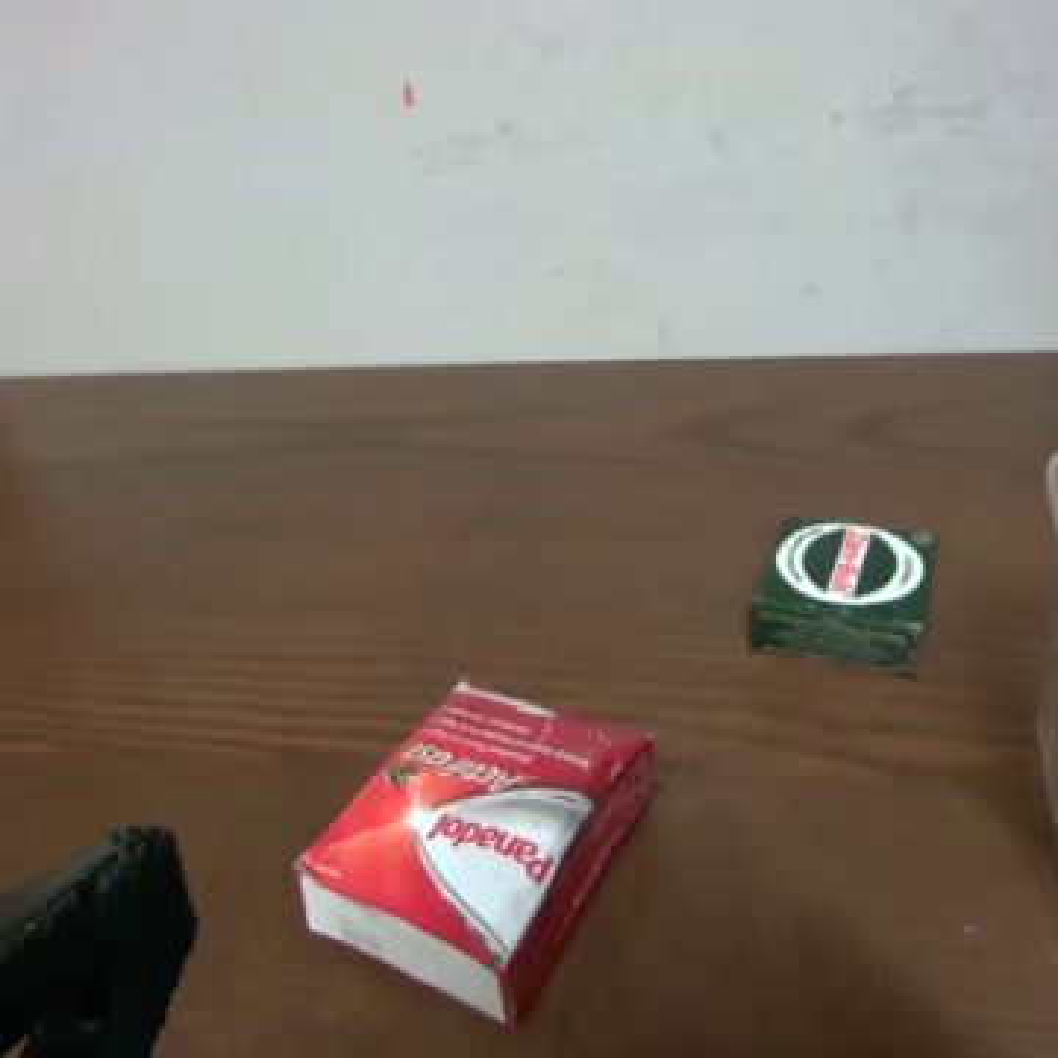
> would the red Panadol box at [451, 868] be more than 5.8 cm across
(yes/no)
yes
